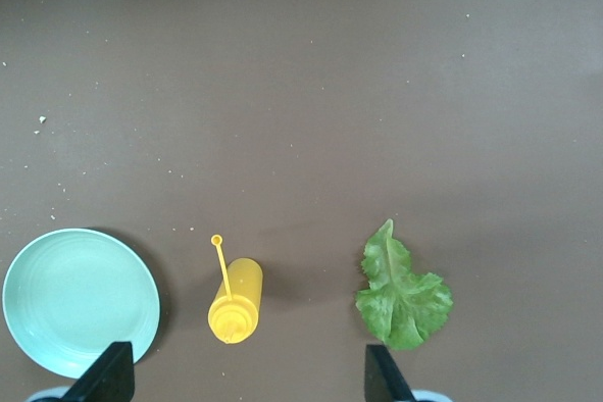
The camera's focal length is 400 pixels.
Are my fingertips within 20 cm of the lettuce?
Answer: no
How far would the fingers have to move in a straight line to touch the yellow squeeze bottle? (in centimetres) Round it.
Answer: 20 cm
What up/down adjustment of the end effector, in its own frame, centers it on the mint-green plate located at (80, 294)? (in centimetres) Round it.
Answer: 9 cm down
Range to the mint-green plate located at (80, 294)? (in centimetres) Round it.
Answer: 51 cm
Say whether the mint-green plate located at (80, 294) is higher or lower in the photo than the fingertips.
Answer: higher
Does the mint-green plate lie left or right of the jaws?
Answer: left
